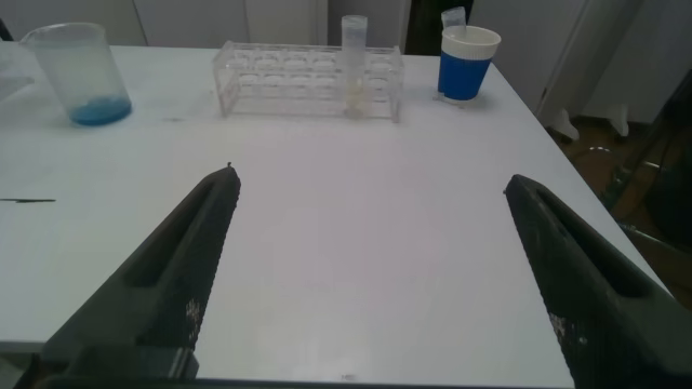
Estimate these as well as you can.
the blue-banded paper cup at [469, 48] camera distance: 45.3 cm
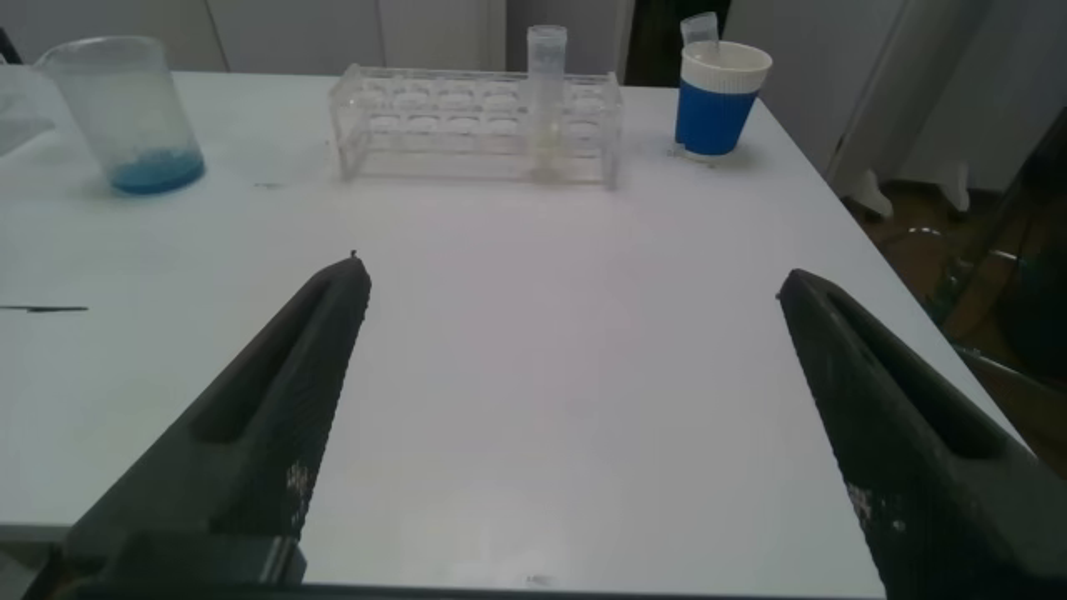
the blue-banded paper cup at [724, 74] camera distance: 45.3 cm
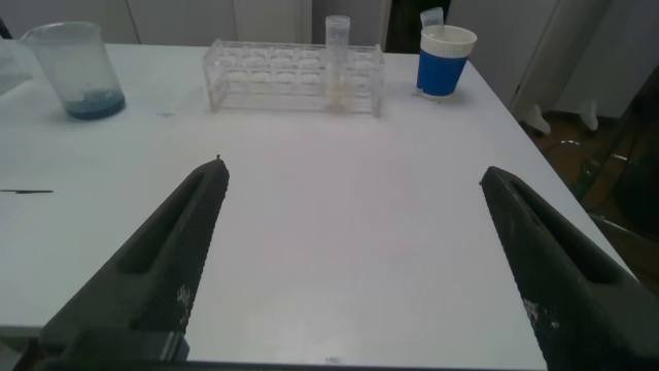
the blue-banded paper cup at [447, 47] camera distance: 45.5 cm
